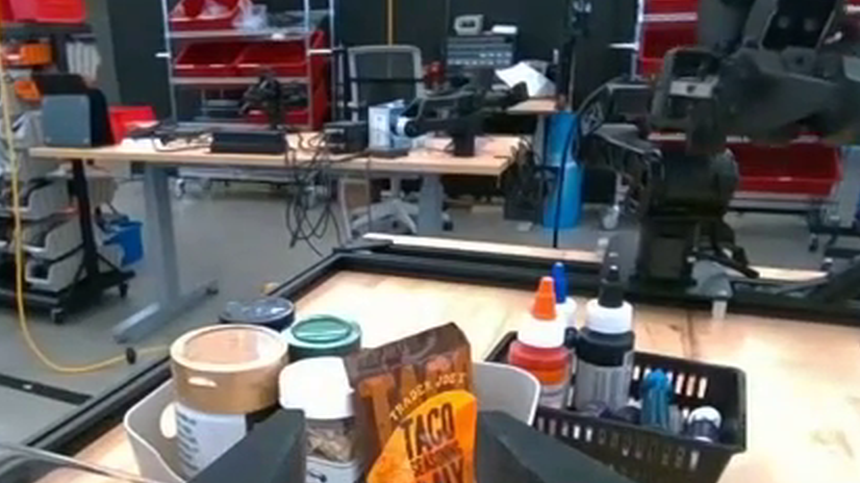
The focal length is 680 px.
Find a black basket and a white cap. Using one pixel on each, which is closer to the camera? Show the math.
Black basket: pixel (671, 461), depth ≈ 37.0 cm
White cap: pixel (315, 392), depth ≈ 30.0 cm
Compare the depths: 30.0 < 37.0
Answer: white cap
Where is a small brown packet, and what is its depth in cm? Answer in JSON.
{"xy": [413, 384], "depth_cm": 31.1}
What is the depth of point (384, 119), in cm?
218.0
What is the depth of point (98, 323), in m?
2.989
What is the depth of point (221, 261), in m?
3.771
